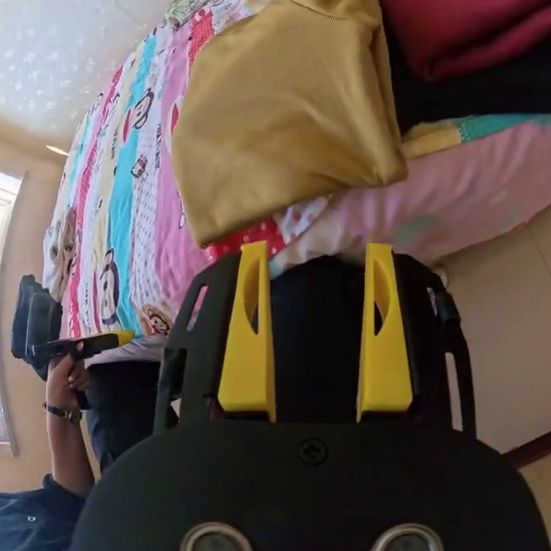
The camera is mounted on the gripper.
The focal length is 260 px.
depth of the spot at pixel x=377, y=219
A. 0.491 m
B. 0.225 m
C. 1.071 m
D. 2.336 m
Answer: B.
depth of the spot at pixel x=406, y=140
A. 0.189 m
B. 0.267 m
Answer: A.
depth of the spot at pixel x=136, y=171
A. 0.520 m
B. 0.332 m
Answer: A.
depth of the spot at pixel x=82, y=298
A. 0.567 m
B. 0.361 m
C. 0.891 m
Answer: A.
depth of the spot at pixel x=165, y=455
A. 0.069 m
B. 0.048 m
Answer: B.
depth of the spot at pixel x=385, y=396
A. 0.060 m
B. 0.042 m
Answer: A.
